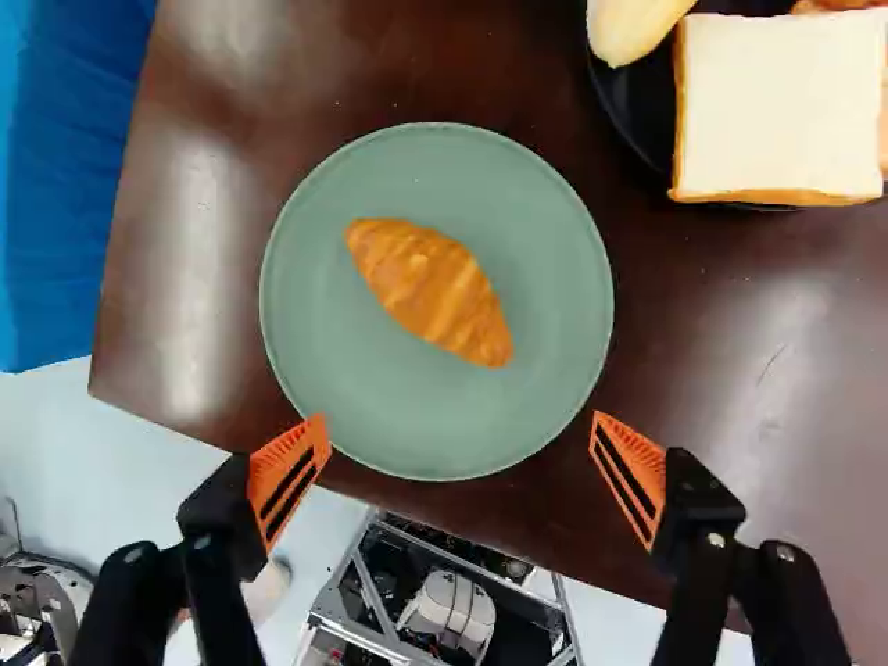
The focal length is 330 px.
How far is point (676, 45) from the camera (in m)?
0.202
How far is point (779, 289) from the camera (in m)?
0.234
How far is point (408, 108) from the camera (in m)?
0.240
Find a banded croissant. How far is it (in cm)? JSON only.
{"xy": [432, 292], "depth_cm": 21.0}
